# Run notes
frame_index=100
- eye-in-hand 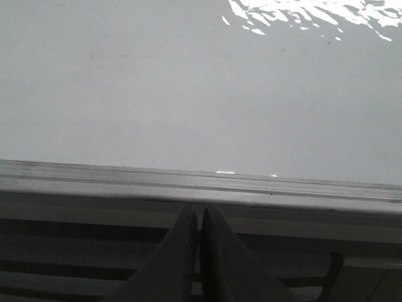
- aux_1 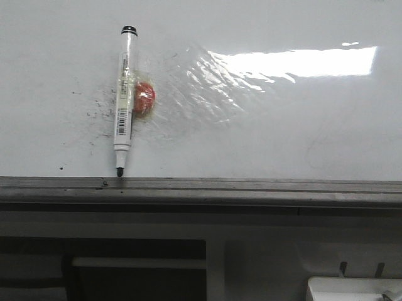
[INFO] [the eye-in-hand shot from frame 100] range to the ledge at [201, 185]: 19.4 cm
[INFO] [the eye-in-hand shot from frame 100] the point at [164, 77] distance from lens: 20.7 cm
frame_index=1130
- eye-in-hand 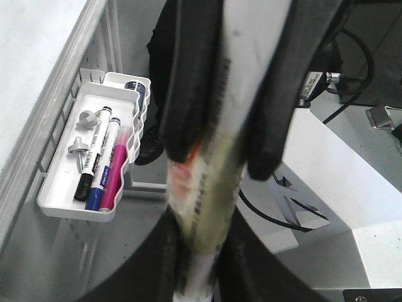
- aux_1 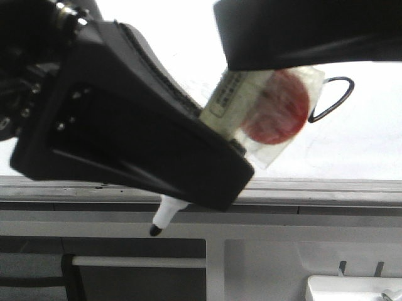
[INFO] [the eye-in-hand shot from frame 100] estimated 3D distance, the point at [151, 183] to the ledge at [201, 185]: 3.1 cm
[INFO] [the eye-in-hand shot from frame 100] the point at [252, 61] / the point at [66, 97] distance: 12.5 cm
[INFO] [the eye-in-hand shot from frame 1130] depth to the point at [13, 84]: 23.3 cm
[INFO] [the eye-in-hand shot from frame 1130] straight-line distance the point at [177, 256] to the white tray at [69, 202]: 31.6 cm
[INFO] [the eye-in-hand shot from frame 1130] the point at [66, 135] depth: 41.2 cm
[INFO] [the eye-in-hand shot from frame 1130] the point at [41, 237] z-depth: 36.7 cm
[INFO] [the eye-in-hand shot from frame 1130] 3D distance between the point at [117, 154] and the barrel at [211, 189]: 34.8 cm
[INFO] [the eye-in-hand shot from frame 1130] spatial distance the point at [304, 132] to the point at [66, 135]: 31.9 cm
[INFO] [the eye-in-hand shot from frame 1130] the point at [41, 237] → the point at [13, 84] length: 21.2 cm
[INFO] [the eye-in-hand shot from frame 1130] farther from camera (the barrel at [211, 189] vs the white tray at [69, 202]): the white tray
